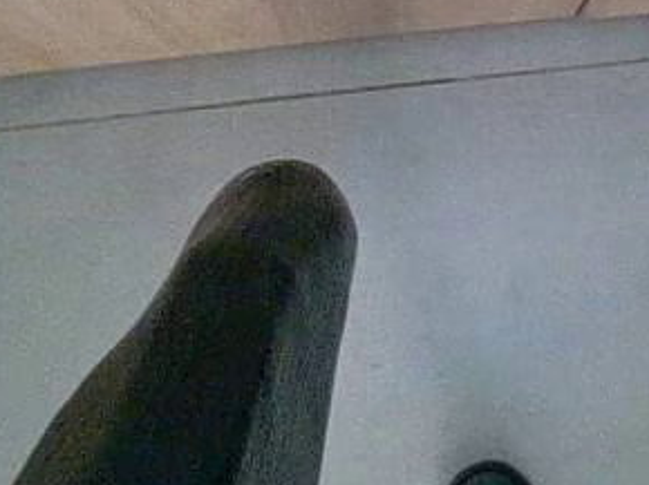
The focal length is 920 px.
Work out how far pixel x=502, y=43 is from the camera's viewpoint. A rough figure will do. About 66 cm
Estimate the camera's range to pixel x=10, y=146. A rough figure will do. About 70 cm
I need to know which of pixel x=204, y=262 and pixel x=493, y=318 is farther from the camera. Pixel x=493, y=318
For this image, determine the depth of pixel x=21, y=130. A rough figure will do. About 70 cm
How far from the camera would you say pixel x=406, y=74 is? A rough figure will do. About 67 cm
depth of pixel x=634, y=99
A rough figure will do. About 66 cm
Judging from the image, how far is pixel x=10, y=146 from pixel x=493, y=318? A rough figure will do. About 37 cm
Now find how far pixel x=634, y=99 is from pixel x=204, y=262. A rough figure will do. About 64 cm
